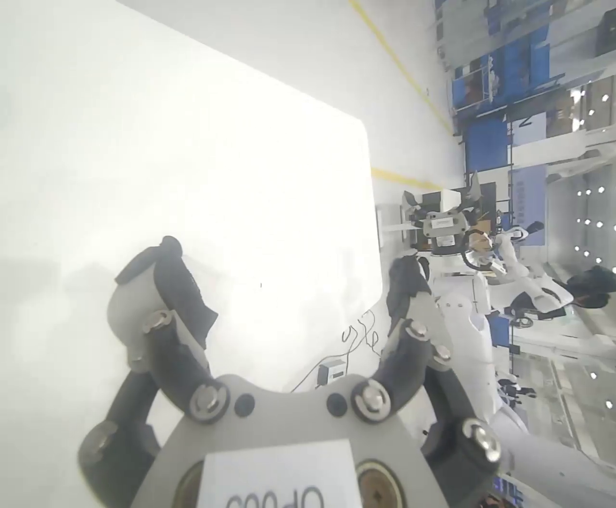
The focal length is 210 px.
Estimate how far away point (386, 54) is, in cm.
250.8
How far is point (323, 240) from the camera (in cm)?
53.2
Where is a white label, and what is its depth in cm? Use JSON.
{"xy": [278, 473], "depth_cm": 4.7}
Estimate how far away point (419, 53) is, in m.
3.250
